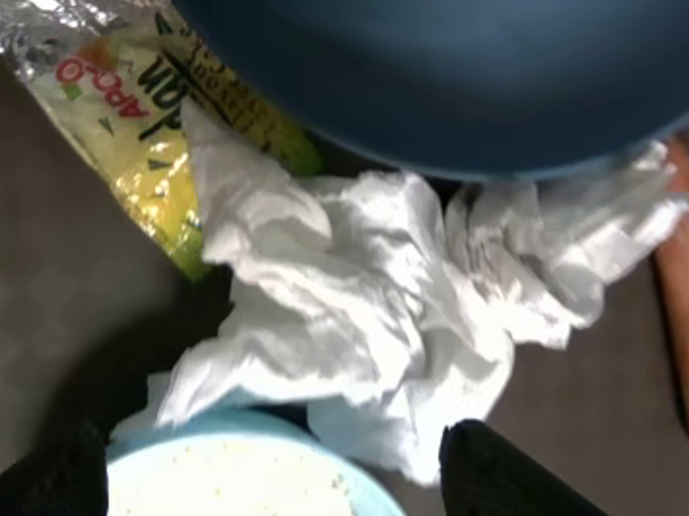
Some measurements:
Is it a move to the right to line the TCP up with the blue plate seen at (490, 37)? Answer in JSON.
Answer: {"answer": true}
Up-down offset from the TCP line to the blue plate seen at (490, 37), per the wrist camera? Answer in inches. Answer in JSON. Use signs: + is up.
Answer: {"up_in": 1.5}
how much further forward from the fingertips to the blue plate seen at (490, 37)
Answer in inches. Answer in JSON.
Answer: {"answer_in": 5.5}
